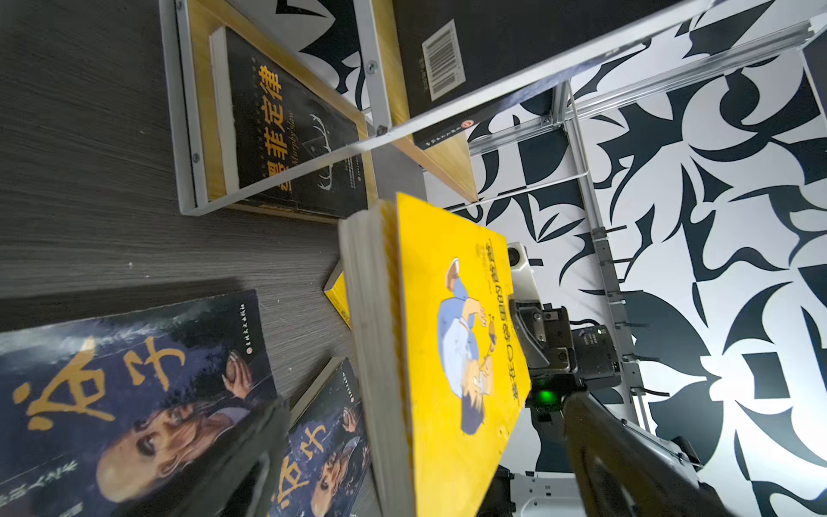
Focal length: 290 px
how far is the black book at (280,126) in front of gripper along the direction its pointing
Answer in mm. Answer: 258 mm.
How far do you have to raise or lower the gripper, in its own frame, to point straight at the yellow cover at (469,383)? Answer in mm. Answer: 27 mm down.
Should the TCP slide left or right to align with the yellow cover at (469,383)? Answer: Right.
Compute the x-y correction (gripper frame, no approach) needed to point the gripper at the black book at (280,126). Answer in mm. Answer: 144 mm left / 58 mm up.
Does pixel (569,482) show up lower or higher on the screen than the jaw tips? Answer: Lower.
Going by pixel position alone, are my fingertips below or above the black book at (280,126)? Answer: Below.
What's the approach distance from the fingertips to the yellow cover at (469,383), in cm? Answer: 3.4 cm.
